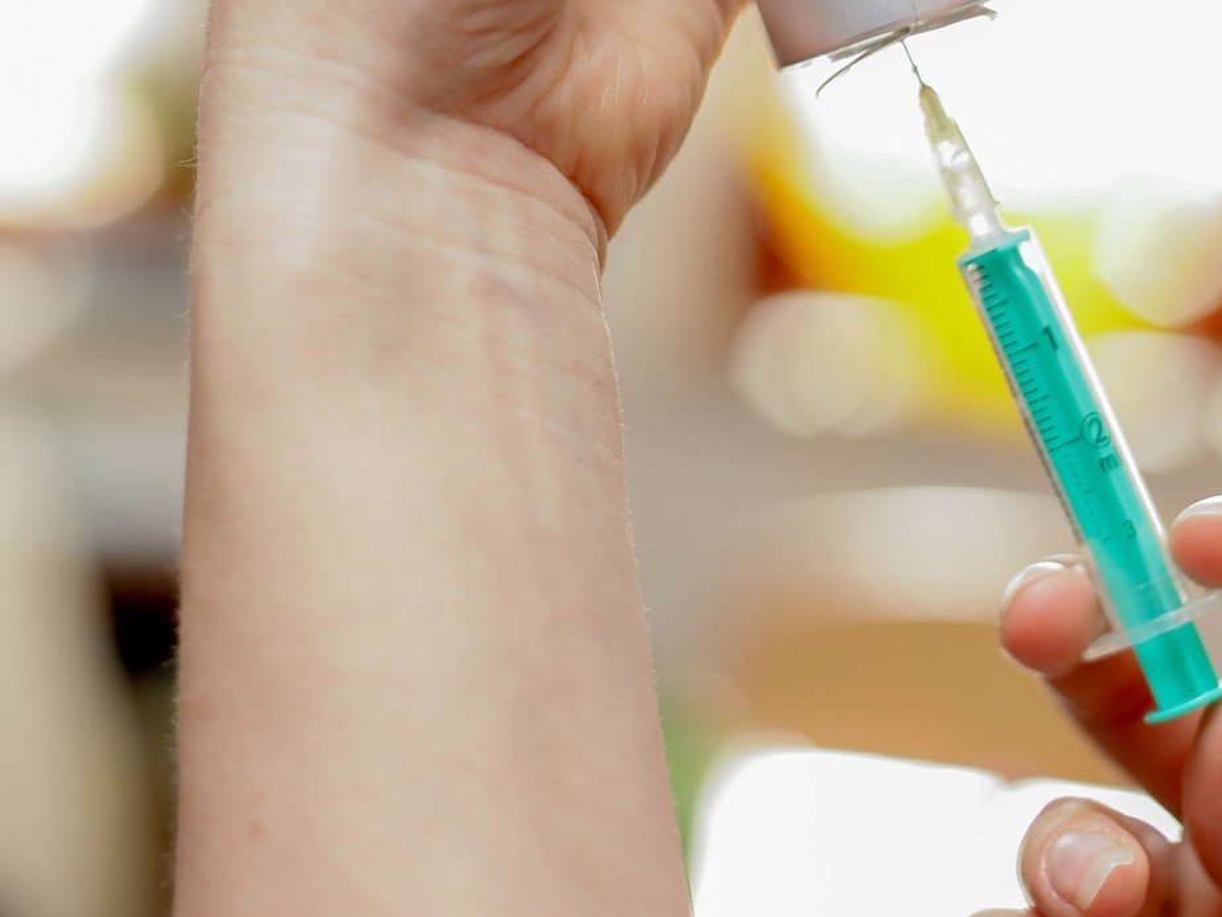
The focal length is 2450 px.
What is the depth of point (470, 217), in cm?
31.8
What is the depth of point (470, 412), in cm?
30.4
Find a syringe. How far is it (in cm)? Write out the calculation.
Location: (1075, 436)
Opposite edges: (923, 85), (1192, 705)
Span in the image = sqrt((1192 - 923)^2 + (705 - 85)^2) = 676 px
Real span ≈ 9.0 cm
Depth = focal length * real span / span in the image = 2450 * 9.0 / 676 = 32.6 cm
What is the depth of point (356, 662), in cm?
28.6
